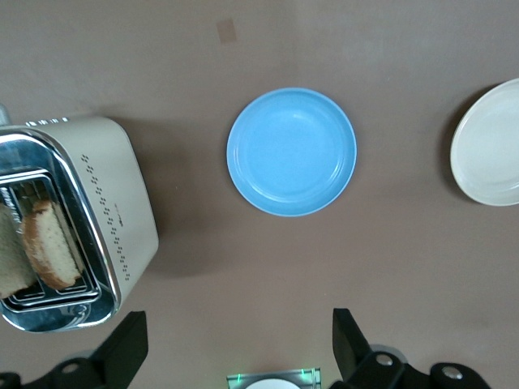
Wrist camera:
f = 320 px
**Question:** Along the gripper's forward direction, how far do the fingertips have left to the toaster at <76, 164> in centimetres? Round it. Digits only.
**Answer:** 18

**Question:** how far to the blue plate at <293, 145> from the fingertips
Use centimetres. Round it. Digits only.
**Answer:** 36

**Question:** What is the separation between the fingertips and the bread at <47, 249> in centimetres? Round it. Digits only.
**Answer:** 27

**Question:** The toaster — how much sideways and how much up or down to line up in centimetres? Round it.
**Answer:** left by 19, up by 8

